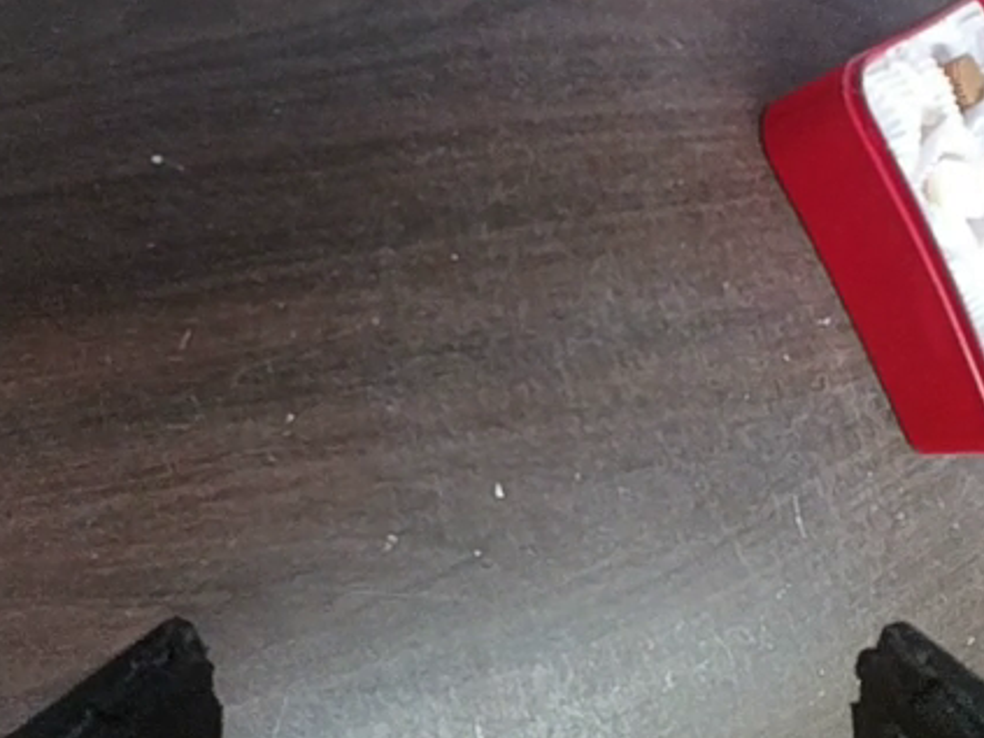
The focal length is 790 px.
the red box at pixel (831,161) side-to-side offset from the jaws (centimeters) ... right: 11.6
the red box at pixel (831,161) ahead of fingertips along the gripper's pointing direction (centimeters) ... 22.2
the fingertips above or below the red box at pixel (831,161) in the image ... below
